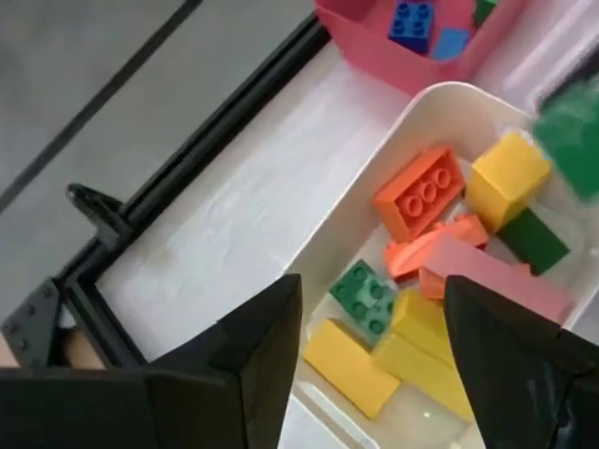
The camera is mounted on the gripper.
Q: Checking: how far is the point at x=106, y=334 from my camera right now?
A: Approx. 32.7 centimetres.
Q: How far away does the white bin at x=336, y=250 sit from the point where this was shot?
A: Approx. 26.2 centimetres.
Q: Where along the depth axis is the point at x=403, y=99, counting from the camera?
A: Approx. 32.3 centimetres.
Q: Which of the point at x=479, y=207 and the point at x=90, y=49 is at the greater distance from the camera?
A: The point at x=90, y=49.
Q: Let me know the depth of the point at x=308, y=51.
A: Approx. 35.6 centimetres.
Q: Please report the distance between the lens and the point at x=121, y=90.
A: Approx. 161.2 centimetres.
